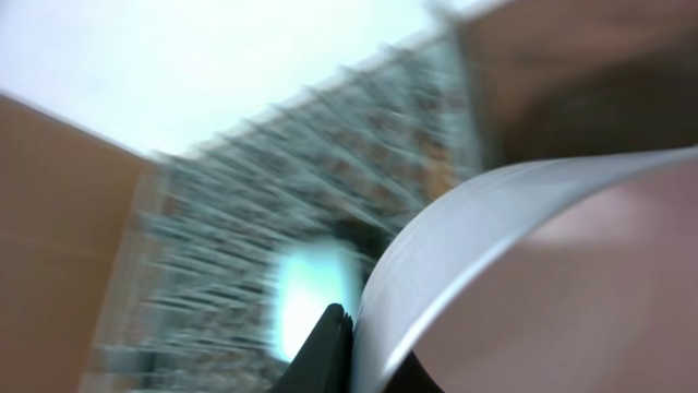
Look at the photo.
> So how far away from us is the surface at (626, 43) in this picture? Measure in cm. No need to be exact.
~32 centimetres
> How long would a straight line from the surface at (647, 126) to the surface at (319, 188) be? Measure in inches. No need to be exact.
~13 inches
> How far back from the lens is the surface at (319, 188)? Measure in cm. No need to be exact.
~45 centimetres
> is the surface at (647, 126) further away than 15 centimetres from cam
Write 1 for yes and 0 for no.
1
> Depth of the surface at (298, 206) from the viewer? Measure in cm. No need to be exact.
~46 centimetres
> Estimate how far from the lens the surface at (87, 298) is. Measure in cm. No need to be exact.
~60 centimetres
